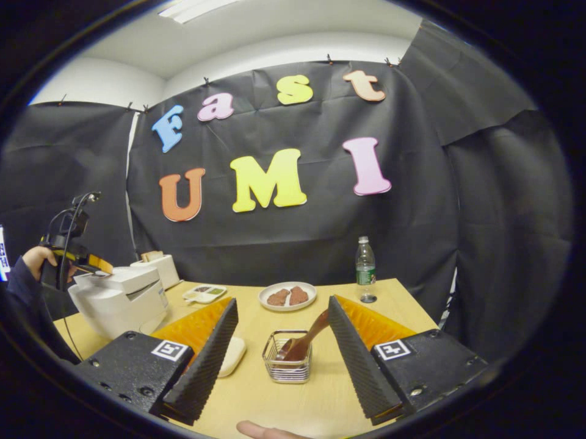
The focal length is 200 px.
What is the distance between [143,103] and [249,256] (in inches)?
66.87

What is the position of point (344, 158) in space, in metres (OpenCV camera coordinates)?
(0.234, -0.312, 0.825)

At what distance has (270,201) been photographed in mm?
889

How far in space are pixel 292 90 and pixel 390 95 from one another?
1.794 feet

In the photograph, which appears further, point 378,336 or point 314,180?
point 314,180

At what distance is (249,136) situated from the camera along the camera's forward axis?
919 millimetres

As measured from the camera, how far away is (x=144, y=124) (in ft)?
3.09

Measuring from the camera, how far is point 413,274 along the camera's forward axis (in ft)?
2.53

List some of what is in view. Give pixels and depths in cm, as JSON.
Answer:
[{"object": "wooden spoon", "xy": [304, 341], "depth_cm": 26.8}, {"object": "chopstick holder", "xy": [287, 364], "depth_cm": 23.4}]

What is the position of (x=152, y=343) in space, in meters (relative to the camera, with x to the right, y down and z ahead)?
(-0.066, 0.067, 0.056)

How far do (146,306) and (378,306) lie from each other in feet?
2.16

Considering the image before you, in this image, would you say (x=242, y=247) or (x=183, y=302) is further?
(x=242, y=247)

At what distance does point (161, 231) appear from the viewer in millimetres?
939

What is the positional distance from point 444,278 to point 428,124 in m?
0.91

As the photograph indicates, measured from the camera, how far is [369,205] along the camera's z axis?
0.80m

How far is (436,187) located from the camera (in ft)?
2.39

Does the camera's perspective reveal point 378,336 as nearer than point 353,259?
Yes

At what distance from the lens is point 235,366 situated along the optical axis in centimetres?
28.1
